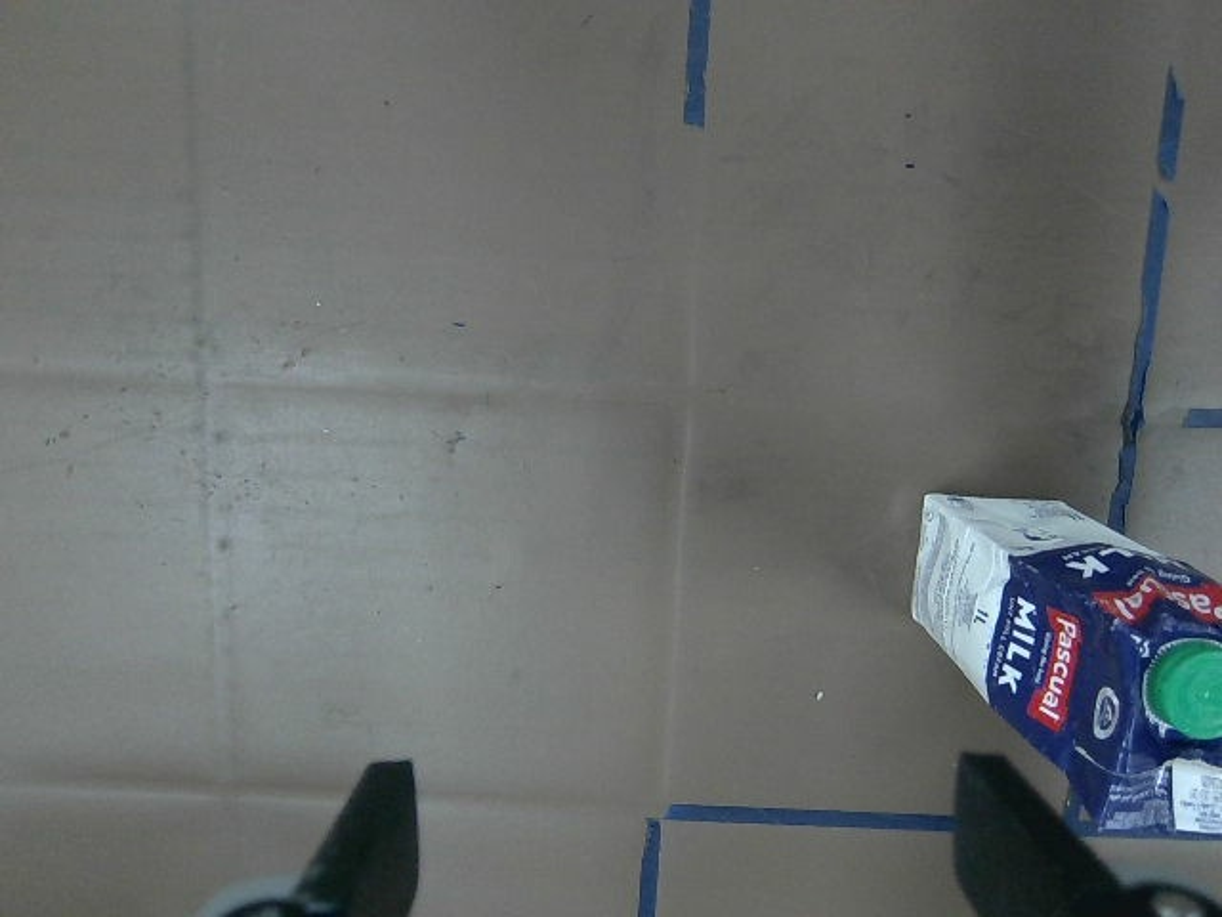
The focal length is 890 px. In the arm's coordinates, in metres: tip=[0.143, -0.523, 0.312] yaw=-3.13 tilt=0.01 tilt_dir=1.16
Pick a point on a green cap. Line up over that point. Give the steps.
Green cap: pixel (1186, 673)
Where the gripper would land: (644, 504)
Offset right in the picture ≈ 0.171 m
Offset up in the picture ≈ -0.029 m
Picture right, in the arm's axes = (cos(yaw), sin(yaw)) = (cos(-3.13), sin(-3.13)) = (-1.000, -0.012)
Picture up, in the arm's axes = (-sin(yaw), cos(yaw)) = (0.012, -1.000)
Move = offset right × picture right + offset up × picture up = 0.171 × (-1.000, -0.012) + (-0.029) × (0.012, -1.000) = (-0.171, 0.027) m
Goal = tip + move = (0.143, -0.523) + (-0.171, 0.027) = (-0.028, -0.496) m
Distance to move = √((-0.171)² + 0.027²) = 0.173 m
Already lined up (within 0.02 m)? 0.173 ≥ 0.02, so no
